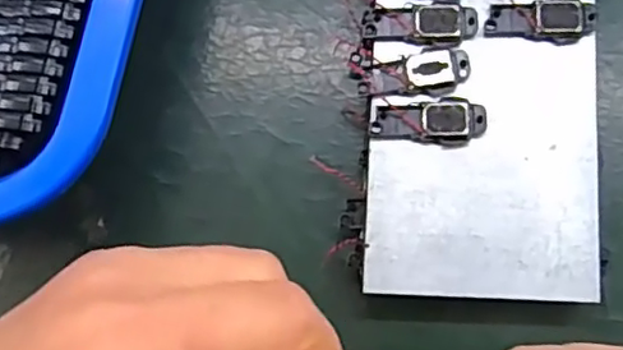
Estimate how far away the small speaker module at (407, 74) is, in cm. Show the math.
Endpoints: (359, 74), (470, 67)
Physical span ≈ 3.9 cm
Apparent span = √((470 - 359)² + (74 - 67)²) = 111 px
Focal length ≈ 730 px
Depth = focal length · physical span / apparent span = 730 · 3.9 / 111 = 25.6 cm
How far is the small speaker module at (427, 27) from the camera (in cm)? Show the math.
Endpoints: (361, 26), (478, 21)
Physical span ≈ 4.1 cm
Apparent span = √((478 - 361)² + (26 - 21)²) = 117 px
Depth = focal length · physical span / apparent span = 730 · 4.1 / 117 = 25.6 cm
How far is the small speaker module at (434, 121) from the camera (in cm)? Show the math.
Endpoints: (368, 122), (487, 122)
Physical span ≈ 4.1 cm
Apparent span = 487 - 368 = 119 px
Depth = focal length · physical span / apparent span = 730 · 4.1 / 119 = 25.2 cm
